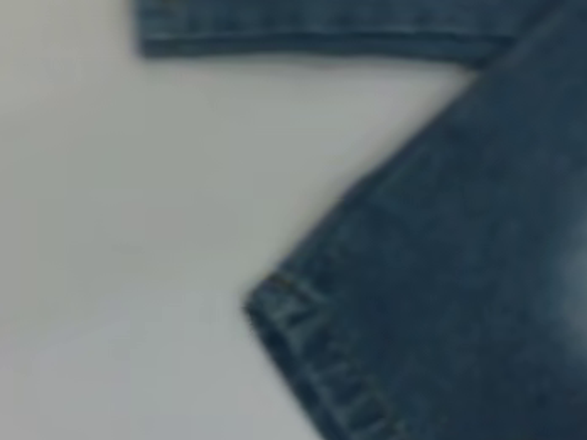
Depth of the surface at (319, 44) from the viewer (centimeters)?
41.2 centimeters
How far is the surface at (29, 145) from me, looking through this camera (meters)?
0.406 meters
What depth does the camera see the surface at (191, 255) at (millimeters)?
392 millimeters
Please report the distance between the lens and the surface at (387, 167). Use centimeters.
40.0 centimeters
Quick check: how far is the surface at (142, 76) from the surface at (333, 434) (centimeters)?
16.0 centimeters
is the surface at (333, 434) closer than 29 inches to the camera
yes
